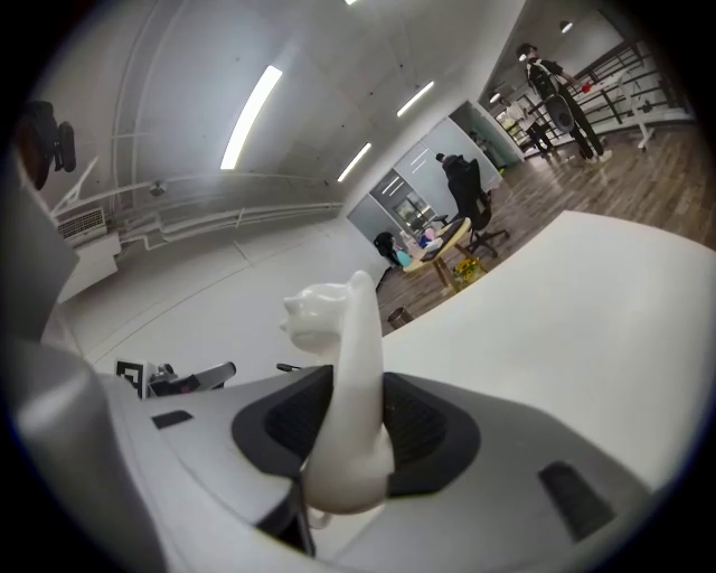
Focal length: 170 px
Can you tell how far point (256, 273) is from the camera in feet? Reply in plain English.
The depth of point (256, 273) is 8.4 ft.
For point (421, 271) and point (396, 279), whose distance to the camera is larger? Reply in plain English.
In terms of distance to the camera, between point (421, 271) and point (396, 279) the larger belongs to point (396, 279).
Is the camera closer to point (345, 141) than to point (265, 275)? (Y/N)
N
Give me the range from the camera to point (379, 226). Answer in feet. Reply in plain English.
Along the camera's viewing axis, point (379, 226) is 17.8 ft out.
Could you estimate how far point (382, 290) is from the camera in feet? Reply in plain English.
From where the picture was taken, point (382, 290) is about 14.6 ft away.
